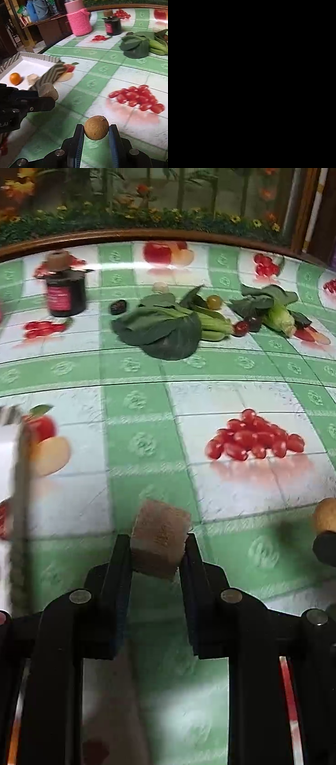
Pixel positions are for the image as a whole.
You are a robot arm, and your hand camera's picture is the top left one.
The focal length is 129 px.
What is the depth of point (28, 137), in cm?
19.0
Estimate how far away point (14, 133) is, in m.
0.201
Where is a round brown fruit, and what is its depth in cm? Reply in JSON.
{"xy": [96, 127], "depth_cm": 11.0}
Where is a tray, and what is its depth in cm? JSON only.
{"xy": [50, 74], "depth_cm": 26.5}
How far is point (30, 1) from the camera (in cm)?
120.3
